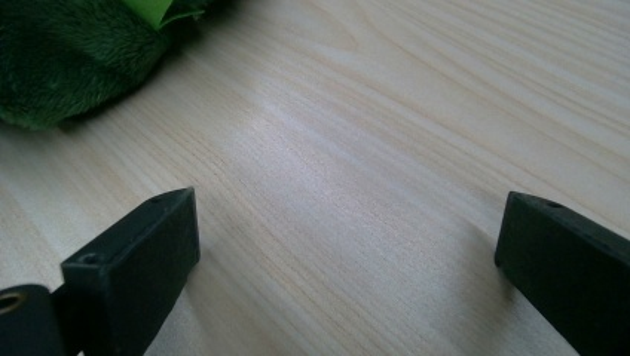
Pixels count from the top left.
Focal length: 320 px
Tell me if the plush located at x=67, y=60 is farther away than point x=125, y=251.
yes
